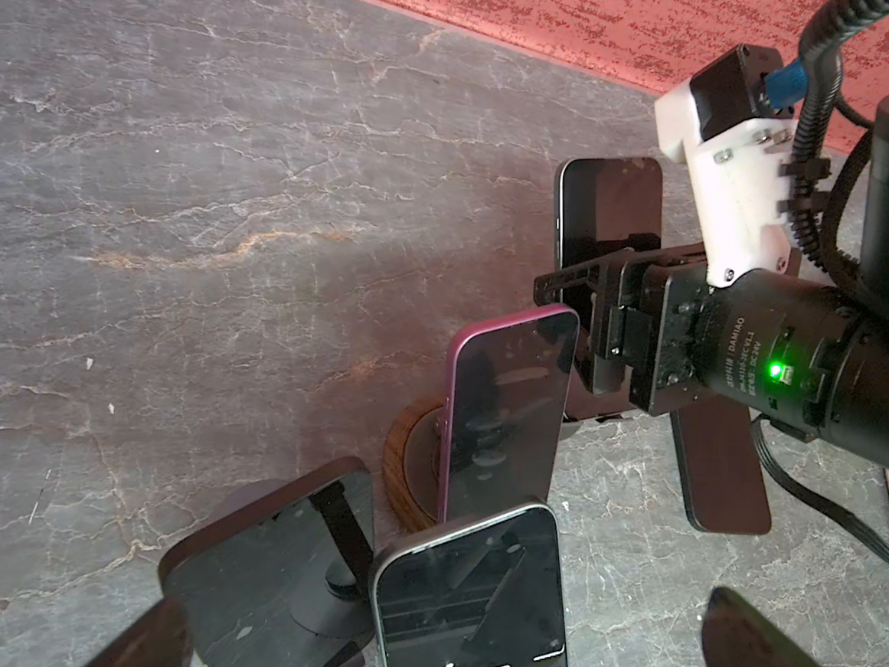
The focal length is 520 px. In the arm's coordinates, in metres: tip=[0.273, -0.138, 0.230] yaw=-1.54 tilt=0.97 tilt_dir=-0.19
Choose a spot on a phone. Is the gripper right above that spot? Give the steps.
Phone: pixel (465, 583)
Where the gripper would land: (334, 618)
Gap right in the picture ≈ 0.035 m
Gap up in the picture ≈ 0.010 m
Picture right, in the arm's axes = (cos(yaw), sin(yaw)) = (cos(-1.54), sin(-1.54)) = (0.031, -1.000)
Picture up, in the arm's axes = (-sin(yaw), cos(yaw)) = (1.000, 0.031)
Move = gap right × picture right + gap up × picture up = 0.035 × (0.031, -1.000) + 0.010 × (1.000, 0.031) = (0.011, -0.035) m
New position = tip + move = (0.273, -0.138) + (0.011, -0.035) = (0.284, -0.173) m
Distance to move = √(0.011² + (-0.035)²) = 0.037 m
Lined up (within 0.02 m)? 0.037 ≥ 0.02, so no
